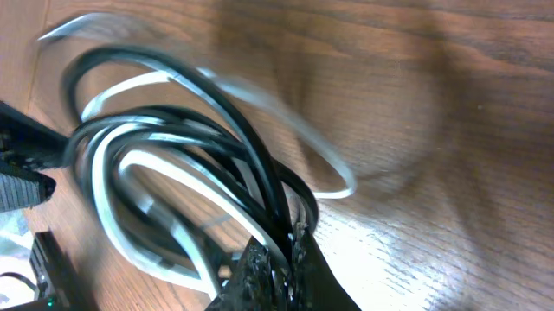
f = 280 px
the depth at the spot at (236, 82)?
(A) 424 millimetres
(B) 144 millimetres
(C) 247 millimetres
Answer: C
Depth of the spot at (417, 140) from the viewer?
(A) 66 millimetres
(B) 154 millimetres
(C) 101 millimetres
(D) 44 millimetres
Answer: B
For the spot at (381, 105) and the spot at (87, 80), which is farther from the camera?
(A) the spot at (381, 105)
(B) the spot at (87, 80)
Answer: B
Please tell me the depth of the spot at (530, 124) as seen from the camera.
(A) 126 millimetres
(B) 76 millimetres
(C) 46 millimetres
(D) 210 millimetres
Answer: A
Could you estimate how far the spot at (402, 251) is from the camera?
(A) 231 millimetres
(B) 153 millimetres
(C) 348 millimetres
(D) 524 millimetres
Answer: B
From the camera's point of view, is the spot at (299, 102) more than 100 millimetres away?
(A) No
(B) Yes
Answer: B
